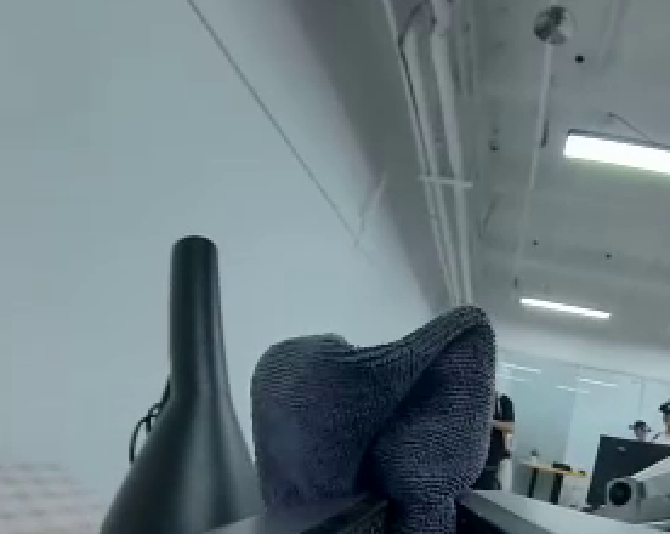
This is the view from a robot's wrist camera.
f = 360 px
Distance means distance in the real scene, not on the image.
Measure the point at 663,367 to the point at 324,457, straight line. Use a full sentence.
Going straight from the point at 663,367 to the point at 324,457 covers 6.24 metres.
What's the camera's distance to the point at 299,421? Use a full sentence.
Measured from the camera, the point at 299,421 is 0.10 metres away.
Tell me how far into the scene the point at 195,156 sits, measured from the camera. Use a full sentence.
The depth of the point at 195,156 is 1.30 metres.
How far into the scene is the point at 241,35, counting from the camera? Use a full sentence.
The depth of the point at 241,35 is 1.37 metres.
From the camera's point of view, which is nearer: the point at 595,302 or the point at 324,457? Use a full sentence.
From the camera's viewpoint, the closer of the point at 595,302 and the point at 324,457 is the point at 324,457.
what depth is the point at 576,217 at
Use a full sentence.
The distance from the camera to the point at 576,217 is 3.73 metres.
